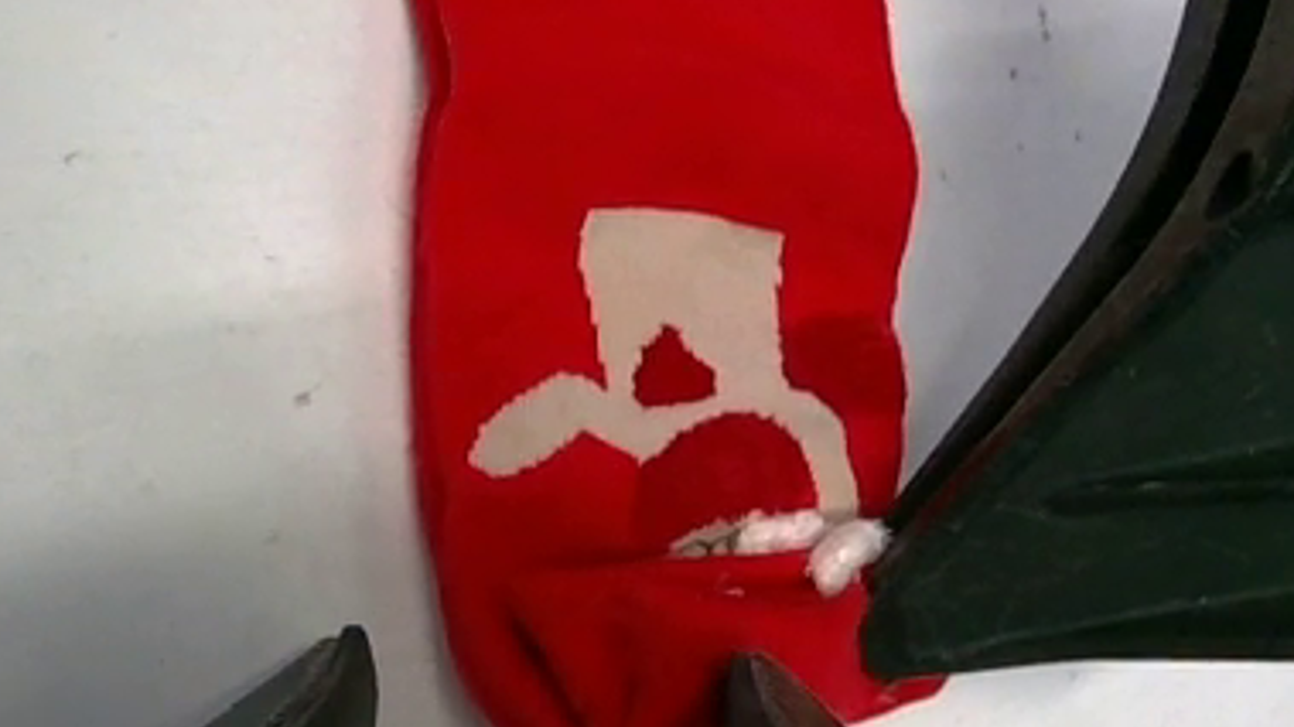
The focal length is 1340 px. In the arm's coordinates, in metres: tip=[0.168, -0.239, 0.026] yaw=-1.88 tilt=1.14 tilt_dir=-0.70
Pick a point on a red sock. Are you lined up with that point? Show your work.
Red sock: pixel (664, 148)
Spot straight below the gripper: (476, 674)
Offset right in the image ~ 0.023 m
Offset up in the image ~ 0.069 m
Image right, in the arm's axes = (cos(yaw), sin(yaw)) = (cos(-1.88), sin(-1.88)) = (-0.304, -0.953)
Image up, in the arm's axes = (-sin(yaw), cos(yaw)) = (0.953, -0.304)
Move = offset right * image right + offset up * image up = 0.023 * (-0.304, -0.953) + 0.069 * (0.953, -0.304) = (0.059, -0.043) m
Goal = tip + move = (0.168, -0.239) + (0.059, -0.043) = (0.227, -0.282) m
Distance to move = sqrt(0.059**2 + (-0.043)**2) = 0.073 m
Lined up (within 0.02 m)? 0.073 >= 0.02, so no
